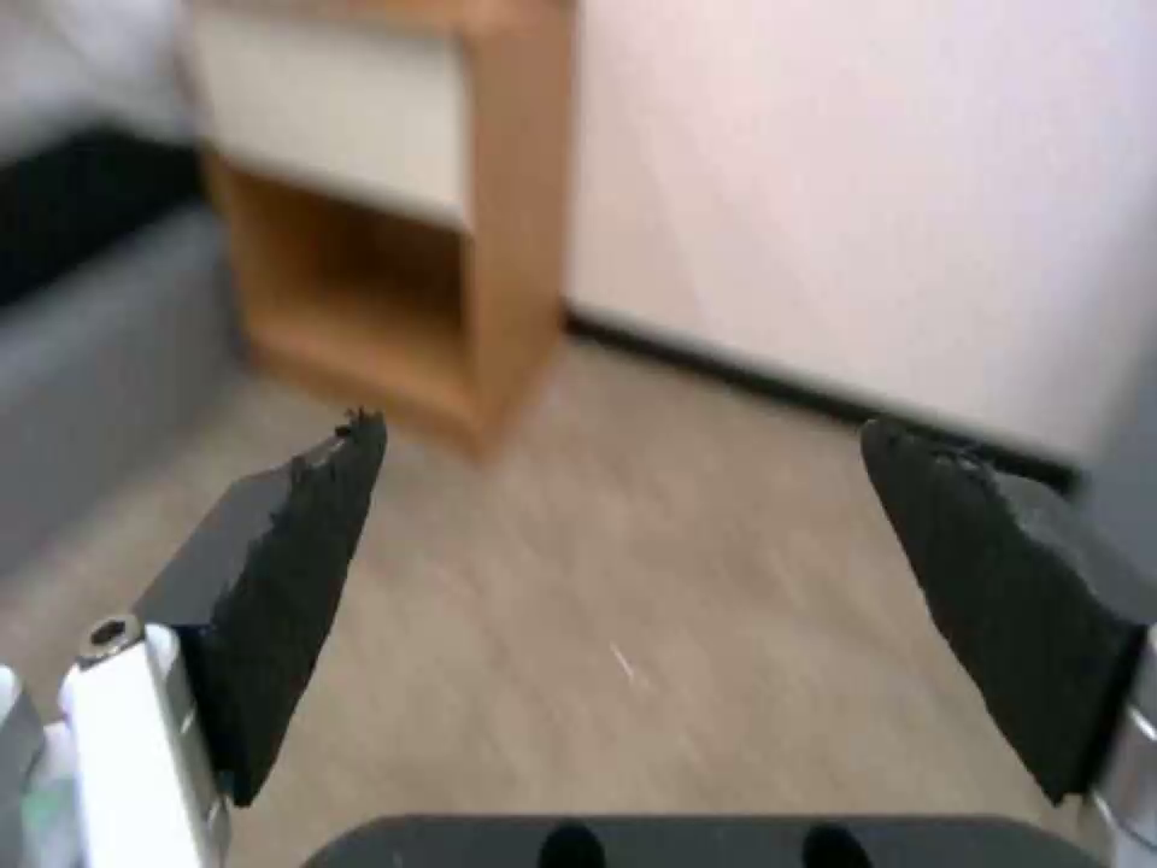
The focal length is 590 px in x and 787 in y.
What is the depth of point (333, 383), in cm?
86.3
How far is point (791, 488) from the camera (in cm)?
86.3
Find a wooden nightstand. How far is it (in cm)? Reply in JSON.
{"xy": [387, 160], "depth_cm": 66.7}
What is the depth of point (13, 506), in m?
0.62
